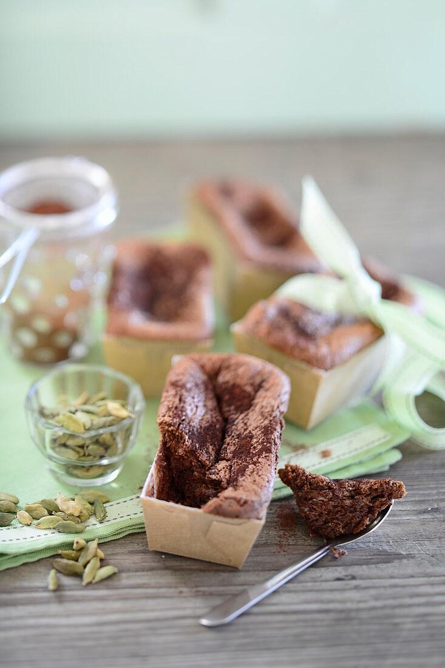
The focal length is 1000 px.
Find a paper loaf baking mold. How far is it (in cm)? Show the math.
Location: (215, 455)
Edge pixels: (195, 558), (237, 355)
Size in the image = sqrt((237 - 195)^2 + (558 - 355)^2) = 207 px
Actual size ≈ 8.8 cm
Distance = focal length * actual size / size in the image = 1000 * 8.8 / 207 = 42.5 cm
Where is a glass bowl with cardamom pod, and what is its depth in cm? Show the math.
Location: (85, 421)
Edge pixels: (82, 364), (87, 486)
Size in the image = sqrt((87 - 82)^2 + (486 - 364)^2) = 122 px
Actual size ≈ 5.5 cm
Distance = focal length * actual size / size in the image = 1000 * 5.5 / 122 = 45.1 cm
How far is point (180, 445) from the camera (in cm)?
42.6
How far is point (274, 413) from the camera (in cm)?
43.4
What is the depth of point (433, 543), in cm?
44.0
